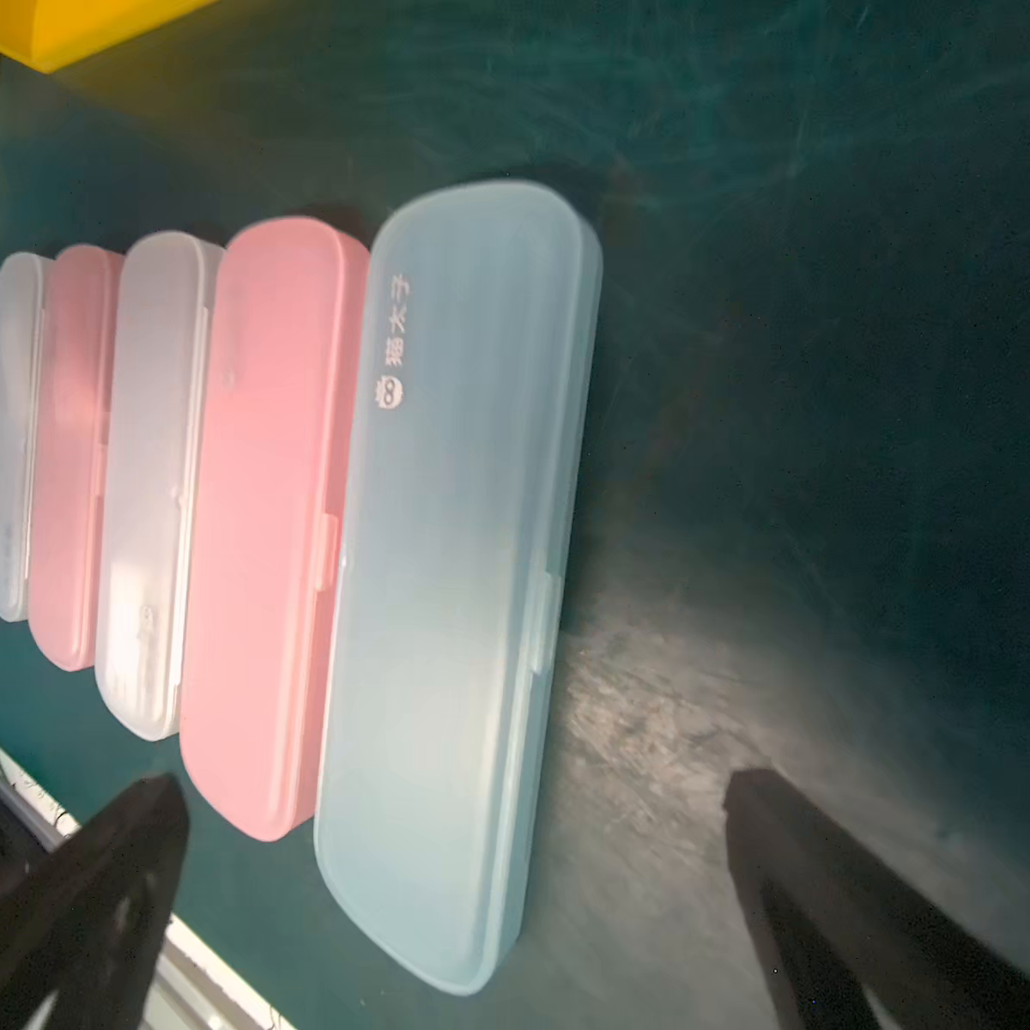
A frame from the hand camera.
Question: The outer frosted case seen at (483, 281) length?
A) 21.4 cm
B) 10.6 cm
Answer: A)

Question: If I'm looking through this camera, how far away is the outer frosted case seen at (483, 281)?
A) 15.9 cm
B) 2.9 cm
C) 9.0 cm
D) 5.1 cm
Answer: A)

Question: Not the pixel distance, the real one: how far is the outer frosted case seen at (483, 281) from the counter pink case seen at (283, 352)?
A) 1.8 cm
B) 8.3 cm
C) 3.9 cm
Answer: B)

